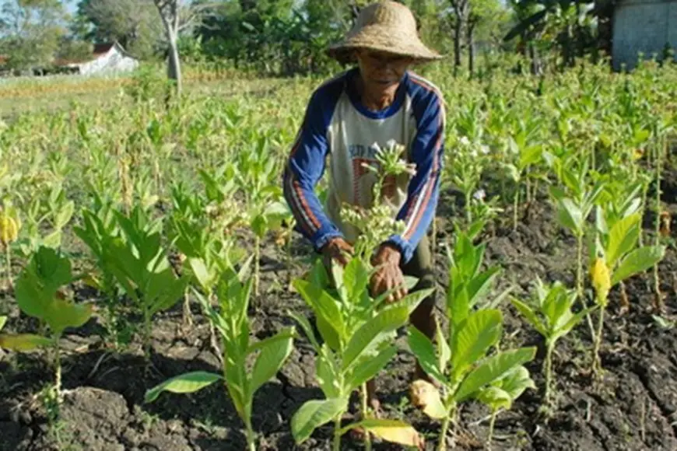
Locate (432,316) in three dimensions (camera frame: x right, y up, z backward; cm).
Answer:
(35, -34, -298)

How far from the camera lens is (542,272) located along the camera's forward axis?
15.0 ft

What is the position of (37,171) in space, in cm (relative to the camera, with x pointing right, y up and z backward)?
(-182, 33, -489)

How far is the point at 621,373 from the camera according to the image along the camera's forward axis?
320cm

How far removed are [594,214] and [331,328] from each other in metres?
3.55

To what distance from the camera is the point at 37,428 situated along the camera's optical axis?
275 centimetres

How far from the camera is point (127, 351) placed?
327 cm

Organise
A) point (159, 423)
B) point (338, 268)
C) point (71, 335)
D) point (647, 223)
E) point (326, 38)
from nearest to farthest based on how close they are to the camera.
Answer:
point (338, 268) → point (159, 423) → point (71, 335) → point (647, 223) → point (326, 38)

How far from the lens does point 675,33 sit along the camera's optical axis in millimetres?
23141

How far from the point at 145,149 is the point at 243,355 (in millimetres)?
5900

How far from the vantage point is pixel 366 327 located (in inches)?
87.7

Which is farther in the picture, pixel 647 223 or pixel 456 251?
pixel 647 223

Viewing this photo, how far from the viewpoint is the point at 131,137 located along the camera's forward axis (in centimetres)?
657

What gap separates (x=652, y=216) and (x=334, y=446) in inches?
152

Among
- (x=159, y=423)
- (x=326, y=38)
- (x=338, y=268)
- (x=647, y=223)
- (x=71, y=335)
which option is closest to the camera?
(x=338, y=268)

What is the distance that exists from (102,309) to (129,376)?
2.73ft

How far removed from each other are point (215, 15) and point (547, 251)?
3811 cm

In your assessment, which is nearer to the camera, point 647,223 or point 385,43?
point 385,43

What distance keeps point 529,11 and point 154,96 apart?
16.2m

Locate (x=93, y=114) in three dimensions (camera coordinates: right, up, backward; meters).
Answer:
(-2.78, 1.26, -9.17)

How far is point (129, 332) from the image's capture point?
11.0 ft

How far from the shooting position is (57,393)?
2.79 metres

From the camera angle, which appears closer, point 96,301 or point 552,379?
point 552,379
